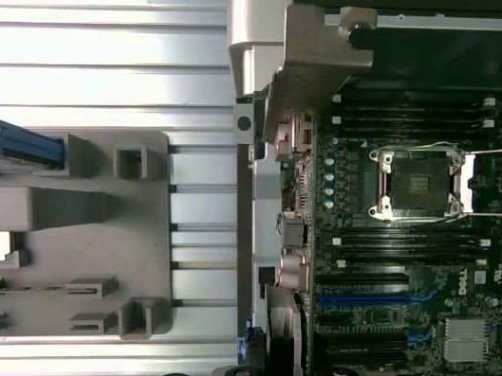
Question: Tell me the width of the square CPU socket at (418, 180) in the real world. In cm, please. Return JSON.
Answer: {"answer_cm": 5.9}

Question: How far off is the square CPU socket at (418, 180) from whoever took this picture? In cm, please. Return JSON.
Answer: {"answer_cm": 36.9}

